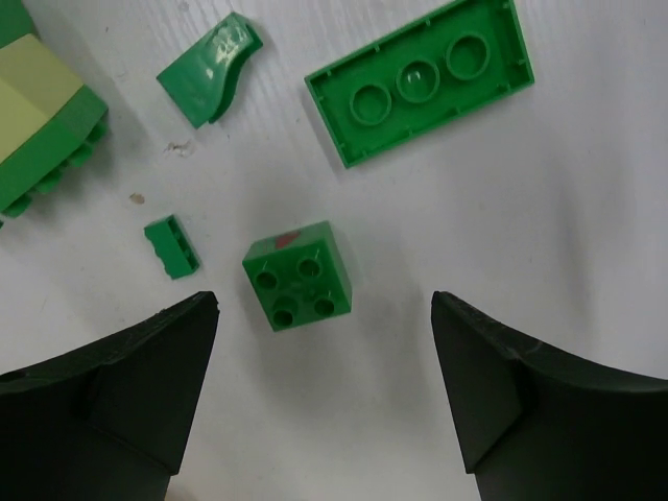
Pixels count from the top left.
To grab the small green brick at x=295, y=270 from the side while staying clear of the tiny dark green lego at x=165, y=234, approach from its right or left side, camera's view?
Right

Poking the small green brick at x=295, y=270 so it drifts away from the tiny dark green lego at x=165, y=234: right or left side, as the camera sees it?
Left

